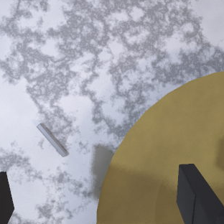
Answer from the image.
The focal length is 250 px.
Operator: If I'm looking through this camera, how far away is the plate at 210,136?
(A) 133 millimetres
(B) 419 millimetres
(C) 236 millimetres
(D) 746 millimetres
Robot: C
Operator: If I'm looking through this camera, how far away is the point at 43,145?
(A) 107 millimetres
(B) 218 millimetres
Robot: B
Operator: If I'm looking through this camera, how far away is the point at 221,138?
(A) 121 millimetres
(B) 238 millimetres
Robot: B
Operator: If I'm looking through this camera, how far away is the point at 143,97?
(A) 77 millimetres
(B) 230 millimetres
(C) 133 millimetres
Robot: B
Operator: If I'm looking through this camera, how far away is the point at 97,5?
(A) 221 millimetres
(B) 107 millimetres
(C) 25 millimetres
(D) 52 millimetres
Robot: A
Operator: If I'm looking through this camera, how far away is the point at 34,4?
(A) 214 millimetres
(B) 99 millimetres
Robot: A
